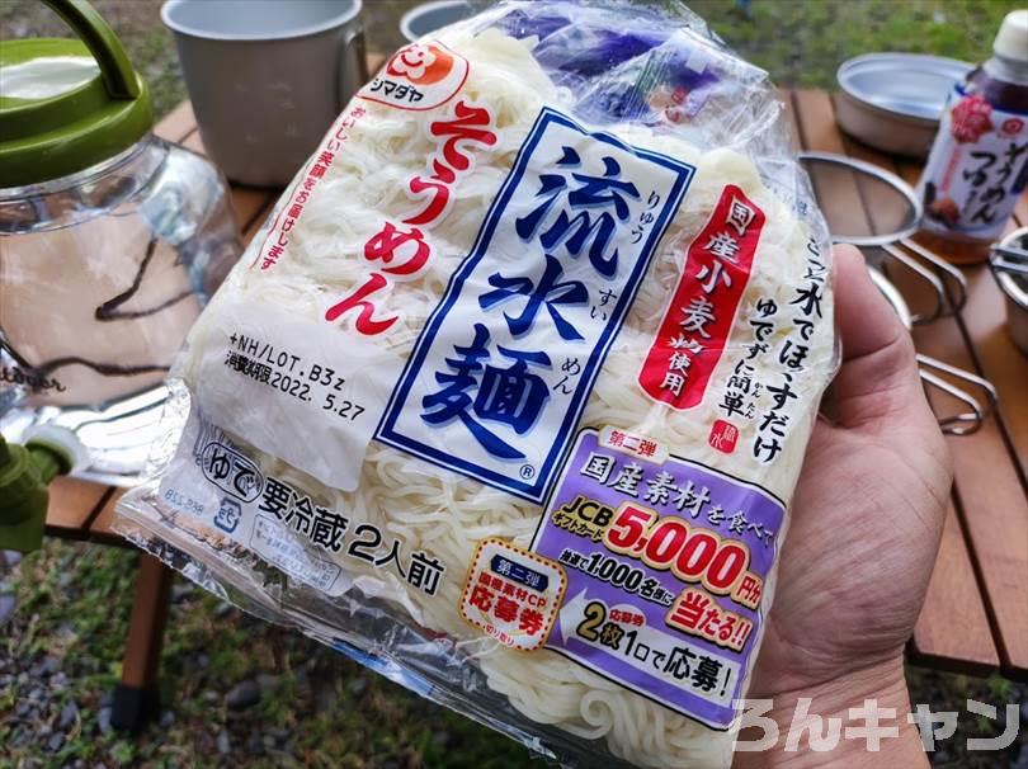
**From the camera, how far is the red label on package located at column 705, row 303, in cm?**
The camera is 32.0 cm from the red label on package located at column 705, row 303.

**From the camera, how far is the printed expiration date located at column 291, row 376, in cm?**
The camera is 30.7 cm from the printed expiration date located at column 291, row 376.

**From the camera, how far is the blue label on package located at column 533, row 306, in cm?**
The camera is 31.5 cm from the blue label on package located at column 533, row 306.

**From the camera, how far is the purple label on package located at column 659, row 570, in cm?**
The camera is 29.4 cm from the purple label on package located at column 659, row 570.

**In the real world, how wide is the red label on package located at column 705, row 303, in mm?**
I'd say 17 mm.

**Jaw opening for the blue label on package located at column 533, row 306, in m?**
Looks like 0.046 m.

